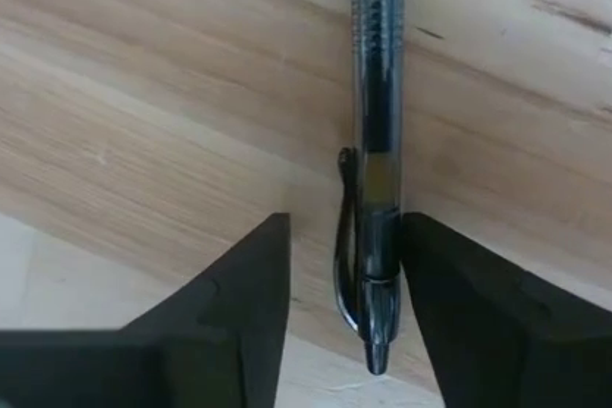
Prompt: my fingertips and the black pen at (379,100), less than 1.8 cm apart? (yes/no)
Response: no

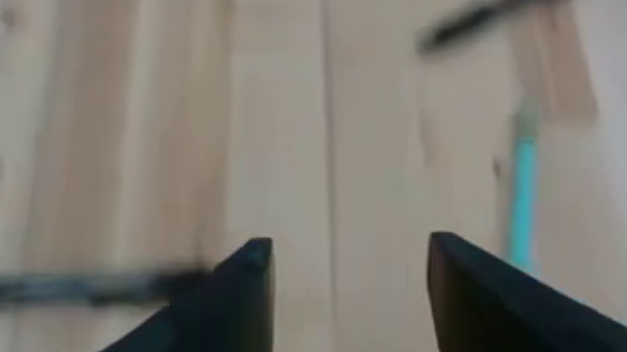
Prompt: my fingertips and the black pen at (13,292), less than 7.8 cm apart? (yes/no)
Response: no

